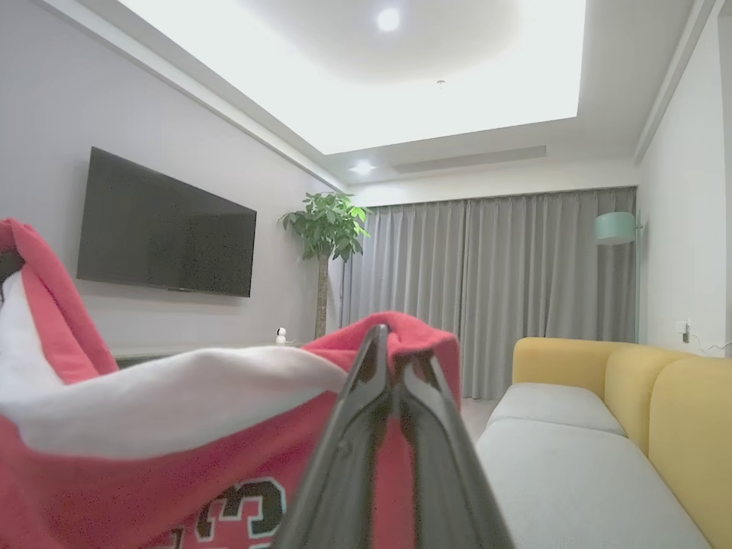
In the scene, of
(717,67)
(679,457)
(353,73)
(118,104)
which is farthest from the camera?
(353,73)

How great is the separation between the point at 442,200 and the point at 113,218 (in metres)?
2.995

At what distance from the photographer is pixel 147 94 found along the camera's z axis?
255.2 cm

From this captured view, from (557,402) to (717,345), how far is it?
0.730 metres

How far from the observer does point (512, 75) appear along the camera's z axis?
259.3 centimetres

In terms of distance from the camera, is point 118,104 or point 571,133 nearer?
point 118,104

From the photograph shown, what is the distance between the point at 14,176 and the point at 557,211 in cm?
397.4

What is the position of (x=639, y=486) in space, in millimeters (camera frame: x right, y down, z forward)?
(687, 531, 842)

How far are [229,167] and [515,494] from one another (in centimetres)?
303.0

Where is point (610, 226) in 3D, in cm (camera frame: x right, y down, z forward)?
(195.7, -39.2, 289.8)

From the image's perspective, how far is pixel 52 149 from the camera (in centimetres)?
207.2

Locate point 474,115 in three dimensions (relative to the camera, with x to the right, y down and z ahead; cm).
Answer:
(89.4, -130.1, 312.2)

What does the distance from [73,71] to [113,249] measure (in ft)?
3.240

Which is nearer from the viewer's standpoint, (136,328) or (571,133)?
(136,328)

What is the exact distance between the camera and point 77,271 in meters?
2.021

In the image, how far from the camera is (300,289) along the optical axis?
3803 millimetres

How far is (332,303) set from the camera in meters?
4.265

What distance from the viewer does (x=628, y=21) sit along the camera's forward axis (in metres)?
1.995

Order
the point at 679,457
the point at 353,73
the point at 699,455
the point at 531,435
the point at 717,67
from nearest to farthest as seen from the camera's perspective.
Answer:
the point at 699,455 < the point at 679,457 < the point at 531,435 < the point at 717,67 < the point at 353,73

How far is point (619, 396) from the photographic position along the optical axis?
5.865 ft

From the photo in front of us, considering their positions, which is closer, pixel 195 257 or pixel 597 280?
pixel 195 257

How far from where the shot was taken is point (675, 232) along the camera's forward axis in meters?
2.141

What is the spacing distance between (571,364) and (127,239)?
2969mm
